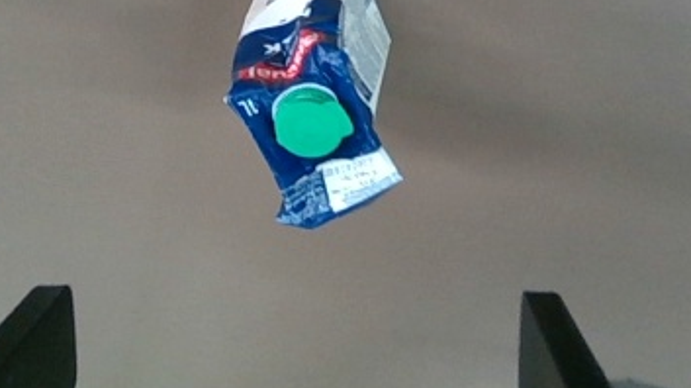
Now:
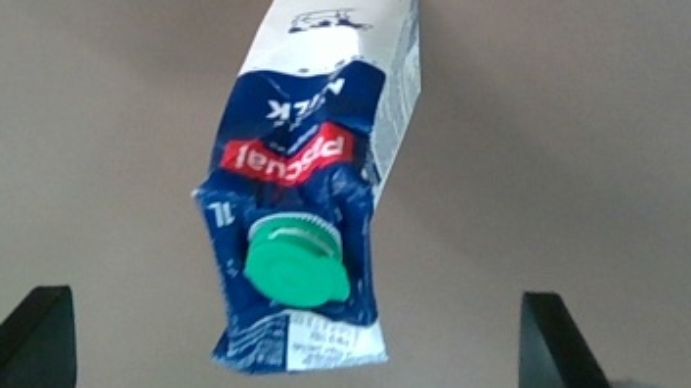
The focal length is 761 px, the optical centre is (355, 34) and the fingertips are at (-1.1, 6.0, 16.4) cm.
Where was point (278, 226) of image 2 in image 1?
[289, 97]
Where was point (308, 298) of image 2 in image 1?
[327, 144]
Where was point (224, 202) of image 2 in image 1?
[247, 99]
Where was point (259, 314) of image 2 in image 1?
[299, 174]
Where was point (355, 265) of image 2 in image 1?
[350, 107]
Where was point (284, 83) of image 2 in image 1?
[272, 32]
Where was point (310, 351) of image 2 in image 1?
[345, 191]
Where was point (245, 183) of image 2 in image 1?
[259, 84]
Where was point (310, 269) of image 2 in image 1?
[320, 116]
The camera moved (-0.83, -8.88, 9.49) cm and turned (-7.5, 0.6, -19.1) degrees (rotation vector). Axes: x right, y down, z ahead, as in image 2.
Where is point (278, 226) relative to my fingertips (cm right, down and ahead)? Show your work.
Match in image 1: (289, 97)
Lens distortion: small
With the camera's turn undone = (289, 97) rotated by (7.5, -0.6, 19.1) degrees = (281, -27)
Shift in y = -27 - 226 = -253 px
Pixels from centre = -27 - 34 = -61 px
Depth = (focal length · move down - pixels from centre · move ahead) / shift = (761 · (-8.88) - (-61) · 9.49) / (-253) = (-6757.68 - (-578.89)) / (-253) = -6178.79 / (-253) = 24.4 cm
Right of the camera = (x - centre x) · depth / focal length = (278 - 355) · 24.4 / 761 = -2.5 cm
Down from the camera = (y - centre y) · depth / focal length = (226 - 34) · 24.4 / 761 = 6.2 cm
Offset = (right, down, depth) - fingertips = (-2.5, 6.2, 24.4) - (-1.1, 6.0, 16.4) = (-1.4, 0.2, 8.0) cm
Is that point where the fingertips would close? no
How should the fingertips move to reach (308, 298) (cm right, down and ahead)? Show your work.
Match in image 1: (327, 144)
Lens distortion: small
With the camera's turn undone = (327, 144) rotated by (7.5, -0.6, 19.1) degrees = (302, 29)
Shift in y = 29 - 298 = -269 px
Pixels from centre = 29 - 34 = -5 px
Depth = (focal length · move down - pixels from centre · move ahead) / shift = (761 · (-8.88) - (-5) · 9.49) / (-269) = (-6757.68 - (-47.45)) / (-269) = -6710.23 / (-269) = 24.9 cm
Right of the camera = (x - centre x) · depth / focal length = (308 - 355) · 24.9 / 761 = -1.5 cm
Down from the camera = (y - centre y) · depth / focal length = (298 - 34) · 24.9 / 761 = 8.6 cm
Offset = (right, down, depth) - fingertips = (-1.5, 8.6, 24.9) - (-1.1, 6.0, 16.4) = (-0.4, 2.6, 8.5) cm
Is that point where the fingertips would close? no
